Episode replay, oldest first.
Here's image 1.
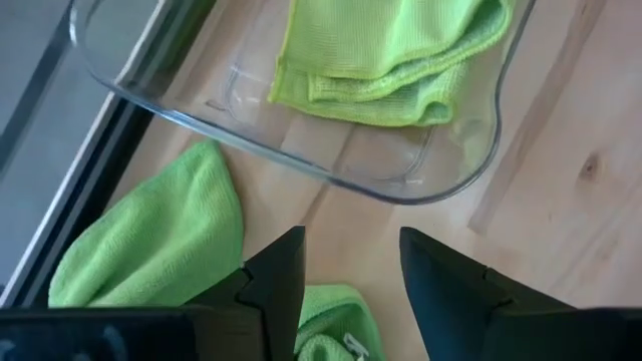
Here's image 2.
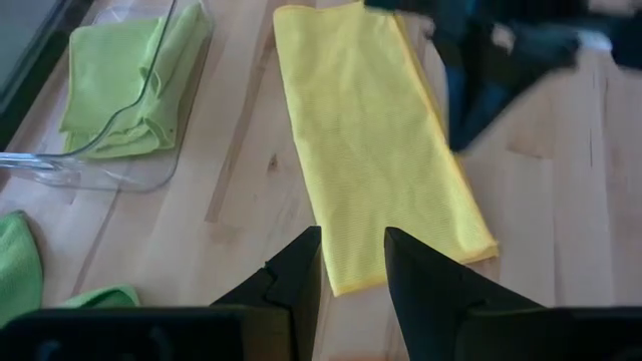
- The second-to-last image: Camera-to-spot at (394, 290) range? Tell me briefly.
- 208 mm, roughly.
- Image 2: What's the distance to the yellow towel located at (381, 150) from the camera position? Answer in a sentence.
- I'd say 312 mm.
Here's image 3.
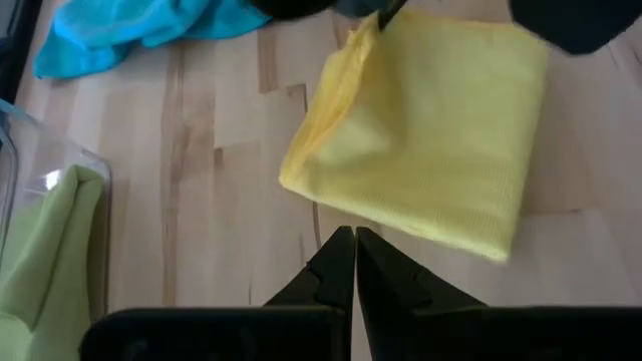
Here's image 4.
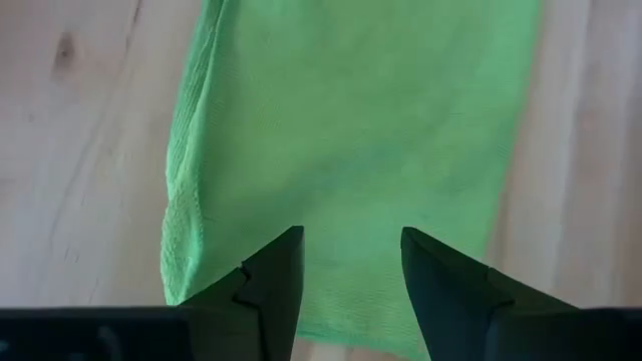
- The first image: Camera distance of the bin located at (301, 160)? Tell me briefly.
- 221 mm or so.
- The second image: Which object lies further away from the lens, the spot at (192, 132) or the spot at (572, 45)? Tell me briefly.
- the spot at (192, 132)
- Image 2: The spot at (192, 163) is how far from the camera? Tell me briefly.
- Looks like 315 mm.
